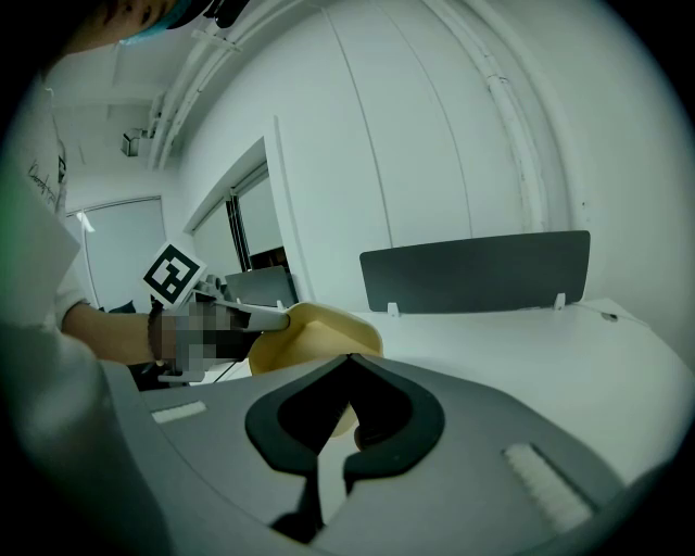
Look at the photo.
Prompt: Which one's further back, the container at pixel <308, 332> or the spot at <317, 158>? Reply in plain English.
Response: Farther: the spot at <317, 158>

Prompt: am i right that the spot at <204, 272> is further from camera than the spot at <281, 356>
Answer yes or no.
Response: no

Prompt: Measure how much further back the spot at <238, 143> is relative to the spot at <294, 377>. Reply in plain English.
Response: Something like 75.1 cm.

